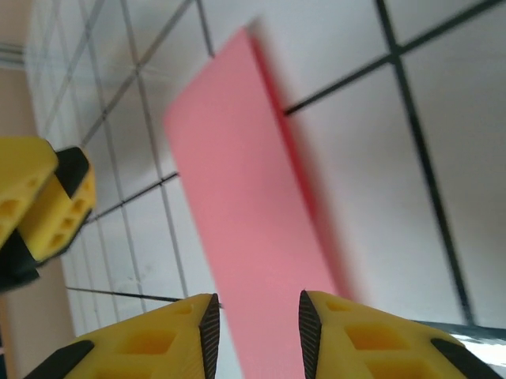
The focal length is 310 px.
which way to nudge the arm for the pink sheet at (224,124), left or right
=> left
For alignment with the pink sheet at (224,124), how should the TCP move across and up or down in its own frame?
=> left by 20 mm; up by 25 mm
